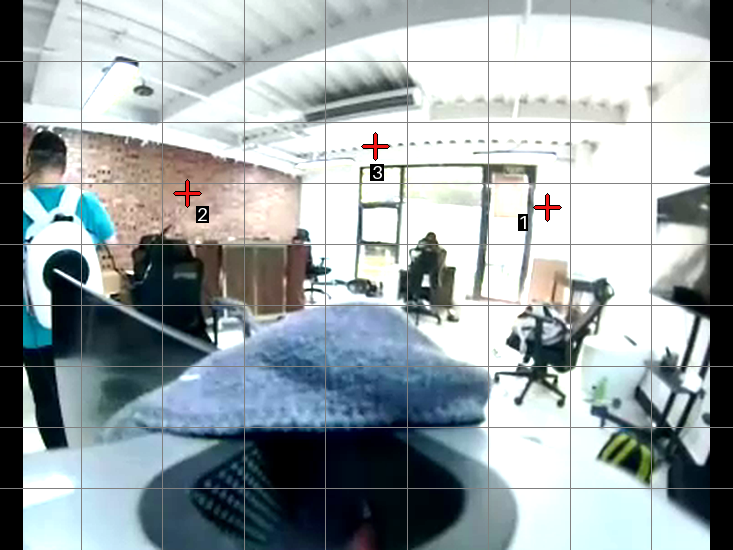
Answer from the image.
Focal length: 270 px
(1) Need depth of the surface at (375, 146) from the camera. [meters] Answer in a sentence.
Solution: It's 5.05 m away.
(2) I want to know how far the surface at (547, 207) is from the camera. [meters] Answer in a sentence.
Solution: I'd estimate 4.15 m.
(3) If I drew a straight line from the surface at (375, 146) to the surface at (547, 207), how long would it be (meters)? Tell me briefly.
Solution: Close to 3.31 m.
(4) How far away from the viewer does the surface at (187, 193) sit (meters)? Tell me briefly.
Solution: 3.51 m or so.
